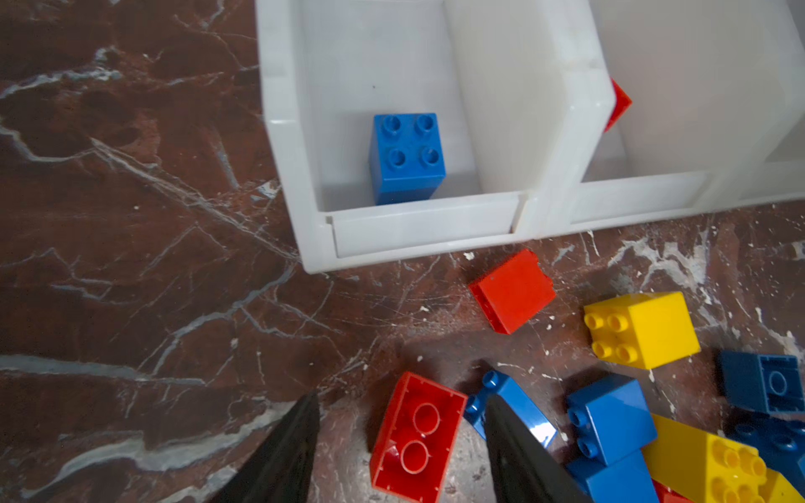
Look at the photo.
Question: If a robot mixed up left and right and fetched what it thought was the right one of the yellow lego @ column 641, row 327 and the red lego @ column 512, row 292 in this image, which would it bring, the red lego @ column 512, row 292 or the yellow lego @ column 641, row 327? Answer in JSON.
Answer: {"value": "the red lego"}

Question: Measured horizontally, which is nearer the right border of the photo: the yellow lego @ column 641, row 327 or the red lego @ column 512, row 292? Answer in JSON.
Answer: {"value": "the yellow lego"}

